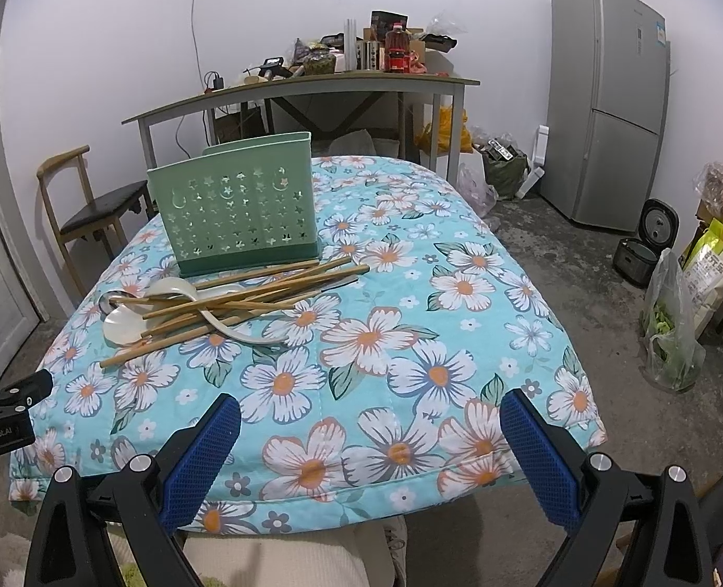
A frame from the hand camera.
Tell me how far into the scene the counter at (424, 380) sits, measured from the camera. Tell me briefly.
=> The camera is 23 cm from the counter at (424, 380).
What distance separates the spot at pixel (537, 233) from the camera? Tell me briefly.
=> 155 cm from the camera.
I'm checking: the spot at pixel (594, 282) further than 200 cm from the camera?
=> nope
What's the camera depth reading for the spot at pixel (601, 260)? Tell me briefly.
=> It's 134 cm away.
